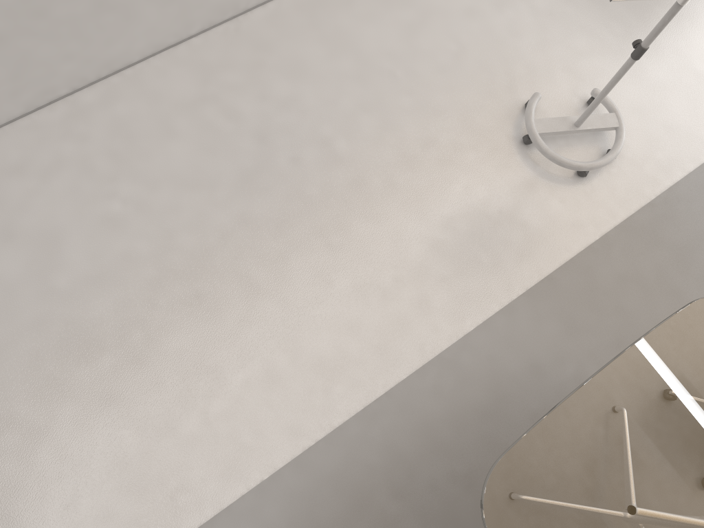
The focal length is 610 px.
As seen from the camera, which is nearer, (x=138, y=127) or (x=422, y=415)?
(x=422, y=415)

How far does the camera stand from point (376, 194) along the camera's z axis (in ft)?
10.1

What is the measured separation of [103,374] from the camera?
104 inches

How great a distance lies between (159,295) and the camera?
9.10 ft

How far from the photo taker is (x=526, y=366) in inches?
112

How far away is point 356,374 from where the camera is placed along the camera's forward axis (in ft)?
9.05

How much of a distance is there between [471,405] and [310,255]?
1.02 metres

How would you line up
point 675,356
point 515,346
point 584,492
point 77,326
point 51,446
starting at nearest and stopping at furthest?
1. point 584,492
2. point 675,356
3. point 51,446
4. point 77,326
5. point 515,346

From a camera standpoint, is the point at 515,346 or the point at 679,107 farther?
the point at 679,107

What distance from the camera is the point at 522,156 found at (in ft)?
10.6

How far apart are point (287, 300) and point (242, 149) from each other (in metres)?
0.82

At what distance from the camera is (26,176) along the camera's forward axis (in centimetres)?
289

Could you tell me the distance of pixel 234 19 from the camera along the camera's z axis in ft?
10.9

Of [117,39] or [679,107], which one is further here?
[679,107]

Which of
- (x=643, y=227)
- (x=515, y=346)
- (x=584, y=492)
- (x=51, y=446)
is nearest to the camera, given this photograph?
(x=584, y=492)

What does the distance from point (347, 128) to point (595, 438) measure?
1.91 m

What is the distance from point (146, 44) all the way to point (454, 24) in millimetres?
1686

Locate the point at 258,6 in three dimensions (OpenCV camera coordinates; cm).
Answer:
(-52, -142, 336)

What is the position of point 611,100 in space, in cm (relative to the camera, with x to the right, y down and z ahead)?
(140, -88, 329)

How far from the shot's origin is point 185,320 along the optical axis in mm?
2751

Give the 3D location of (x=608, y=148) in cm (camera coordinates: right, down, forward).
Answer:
(139, -63, 331)

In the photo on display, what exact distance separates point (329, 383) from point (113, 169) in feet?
4.80

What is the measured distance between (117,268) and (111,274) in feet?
0.13
